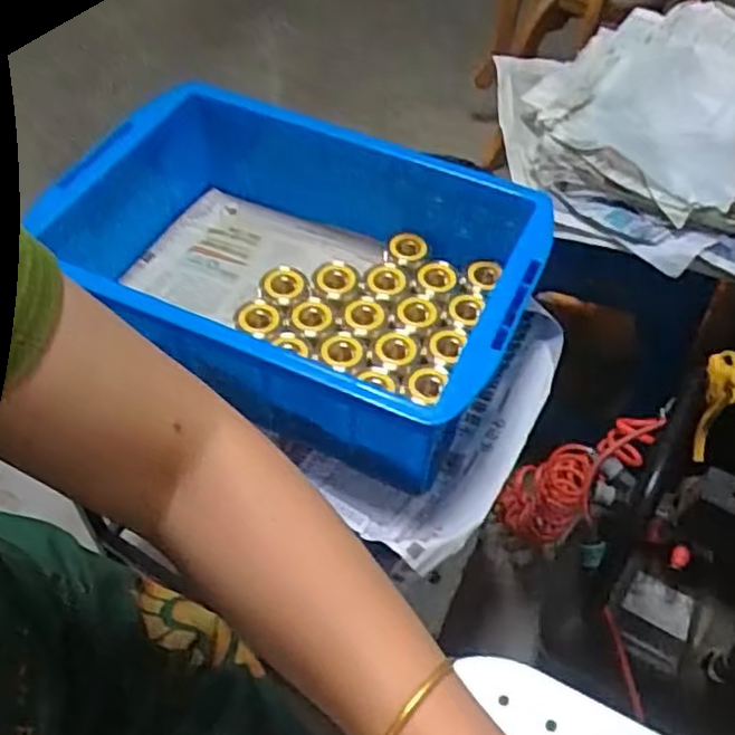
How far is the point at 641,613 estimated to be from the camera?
0.865m

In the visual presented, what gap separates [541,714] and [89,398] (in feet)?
0.870

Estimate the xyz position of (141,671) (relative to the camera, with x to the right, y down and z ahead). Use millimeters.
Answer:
(-143, 193, 475)

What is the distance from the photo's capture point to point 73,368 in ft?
1.018

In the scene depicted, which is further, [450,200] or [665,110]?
[665,110]

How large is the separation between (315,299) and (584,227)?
40.0 cm

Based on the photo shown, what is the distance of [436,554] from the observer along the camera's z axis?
1.610 ft

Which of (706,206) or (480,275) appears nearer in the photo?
(480,275)

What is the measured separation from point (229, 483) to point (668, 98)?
2.682 feet

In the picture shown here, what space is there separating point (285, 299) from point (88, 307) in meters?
0.290

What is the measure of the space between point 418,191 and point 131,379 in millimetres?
366

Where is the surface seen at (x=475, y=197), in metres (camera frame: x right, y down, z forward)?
(0.089, -0.140, 0.616)

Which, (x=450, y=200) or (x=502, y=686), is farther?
(x=450, y=200)

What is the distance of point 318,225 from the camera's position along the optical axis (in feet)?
2.237

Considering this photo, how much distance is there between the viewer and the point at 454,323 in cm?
58.6

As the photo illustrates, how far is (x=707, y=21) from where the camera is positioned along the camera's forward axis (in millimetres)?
999

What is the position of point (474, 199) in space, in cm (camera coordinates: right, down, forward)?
(8.8, -13.9, 61.7)

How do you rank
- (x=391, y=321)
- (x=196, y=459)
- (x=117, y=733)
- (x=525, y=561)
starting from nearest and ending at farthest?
(x=196, y=459) → (x=117, y=733) → (x=391, y=321) → (x=525, y=561)

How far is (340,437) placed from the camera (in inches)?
20.61

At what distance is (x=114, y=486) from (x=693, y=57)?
3.157 ft

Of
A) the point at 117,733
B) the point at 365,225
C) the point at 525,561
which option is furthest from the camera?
the point at 525,561

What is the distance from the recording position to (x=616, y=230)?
2.745 ft

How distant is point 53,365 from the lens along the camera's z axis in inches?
12.04
